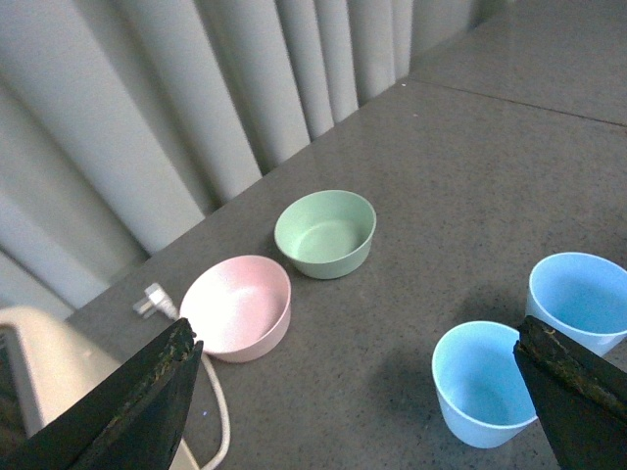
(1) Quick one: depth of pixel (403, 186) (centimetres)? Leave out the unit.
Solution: 53.6
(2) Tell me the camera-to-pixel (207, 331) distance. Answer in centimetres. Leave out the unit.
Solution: 41.9
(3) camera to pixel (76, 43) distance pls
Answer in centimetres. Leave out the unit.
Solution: 37.2
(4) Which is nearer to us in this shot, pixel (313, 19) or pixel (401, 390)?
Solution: pixel (401, 390)
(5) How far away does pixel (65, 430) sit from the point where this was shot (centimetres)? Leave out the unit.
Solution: 6.4
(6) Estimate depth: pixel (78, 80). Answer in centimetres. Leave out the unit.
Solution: 38.7
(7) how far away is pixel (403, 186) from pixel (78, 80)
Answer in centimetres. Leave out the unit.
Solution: 39.6
